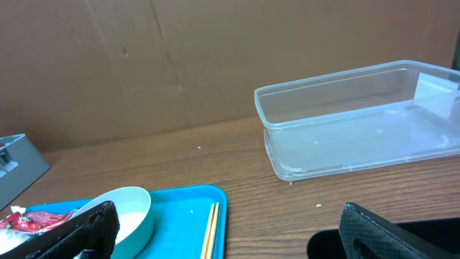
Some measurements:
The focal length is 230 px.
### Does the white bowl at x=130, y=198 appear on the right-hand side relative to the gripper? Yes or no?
No

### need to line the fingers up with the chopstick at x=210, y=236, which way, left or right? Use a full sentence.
To line up with the chopstick at x=210, y=236, the gripper must shift left.

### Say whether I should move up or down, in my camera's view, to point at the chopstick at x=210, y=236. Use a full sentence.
Going by the hand-eye camera, the hand must shift toward the chopstick at x=210, y=236 down.

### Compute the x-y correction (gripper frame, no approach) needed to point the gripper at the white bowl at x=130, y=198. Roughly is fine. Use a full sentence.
To line the gripper up with the white bowl at x=130, y=198 in its own frame, it should move 6 inches to the left and 7 inches down.

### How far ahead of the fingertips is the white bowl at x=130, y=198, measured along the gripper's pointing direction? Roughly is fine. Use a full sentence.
Only counting the approach direction, the white bowl at x=130, y=198 is forward of the fingertip plane by 8 inches.

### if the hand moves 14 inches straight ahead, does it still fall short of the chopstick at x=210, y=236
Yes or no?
No

